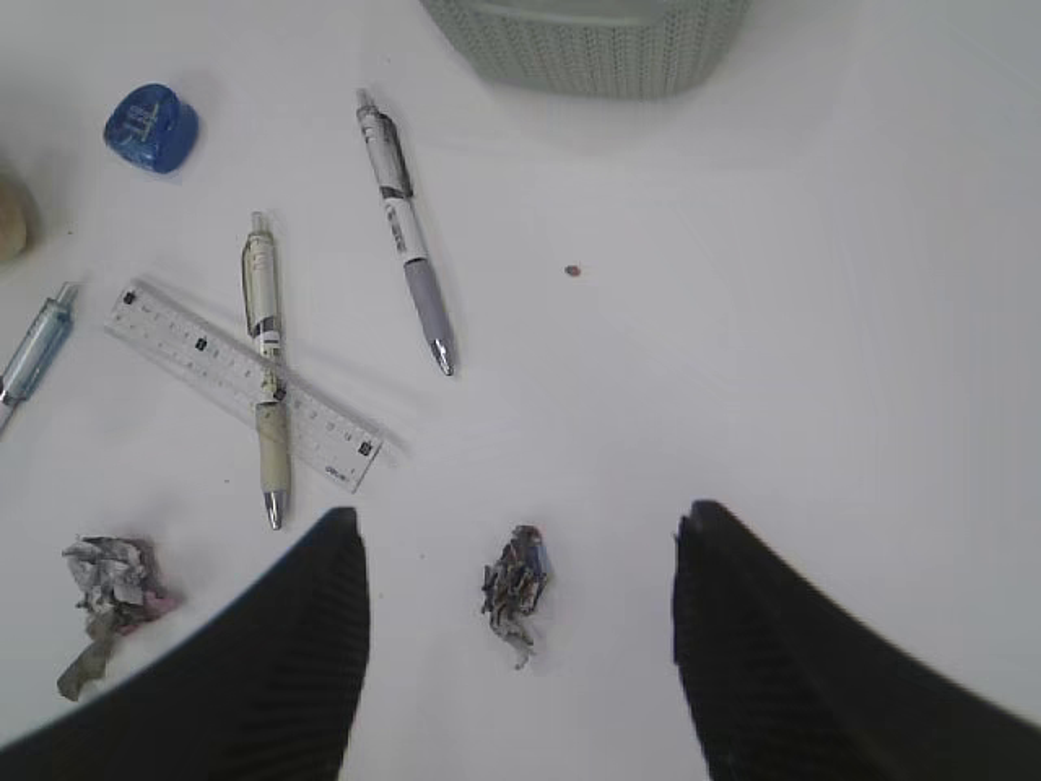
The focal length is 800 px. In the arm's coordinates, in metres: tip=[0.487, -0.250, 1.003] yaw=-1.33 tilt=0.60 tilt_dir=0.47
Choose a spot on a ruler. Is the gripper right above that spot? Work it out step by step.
Ruler: pixel (334, 440)
Spot straight below the gripper: (589, 498)
Gap right in the image ≈ -0.108 m
Gap up in the image ≈ 0.026 m
Image right, in the arm's axes = (cos(yaw), sin(yaw)) = (cos(-1.33), sin(-1.33)) = (0.238, -0.971)
Image up, in the arm's axes = (-sin(yaw), cos(yaw)) = (0.971, 0.238)
Move = gap right × image right + gap up × image up = -0.108 × (0.238, -0.971) + 0.026 × (0.971, 0.238) = (0.000, 0.111) m
Goal = tip + move = (0.487, -0.250) + (0.000, 0.111) = (0.487, -0.139) m
Distance to move = √(0.000² + 0.111²) = 0.111 m
Lined up (within 0.02 m)? 0.111 ≥ 0.02, so no
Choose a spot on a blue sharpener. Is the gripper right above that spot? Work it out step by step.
Blue sharpener: pixel (153, 129)
Spot straight below the gripper: (589, 498)
Gap right in the image ≈ -0.206 m
Gap up in the image ≈ 0.179 m
Image right, in the arm's axes = (cos(yaw), sin(yaw)) = (cos(-1.33), sin(-1.33)) = (0.238, -0.971)
Image up, in the arm's axes = (-sin(yaw), cos(yaw)) = (0.971, 0.238)
Move = gap right × image right + gap up × image up = -0.206 × (0.238, -0.971) + 0.179 × (0.971, 0.238) = (0.125, 0.243) m
Goal = tip + move = (0.487, -0.250) + (0.125, 0.243) = (0.612, -0.007) m
Distance to move = √(0.125² + 0.243²) = 0.273 m
Lined up (within 0.02 m)? 0.273 ≥ 0.02, so no
